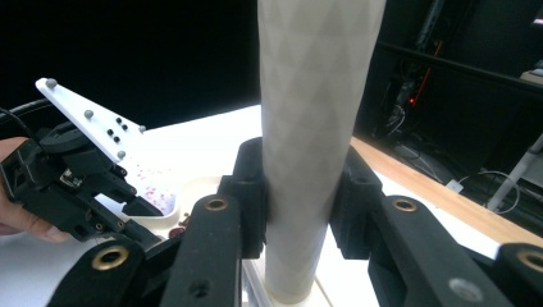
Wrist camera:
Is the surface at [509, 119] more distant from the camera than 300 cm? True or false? False.
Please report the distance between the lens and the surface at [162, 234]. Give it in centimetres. 29.9 cm.
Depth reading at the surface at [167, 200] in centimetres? 34.5 cm.
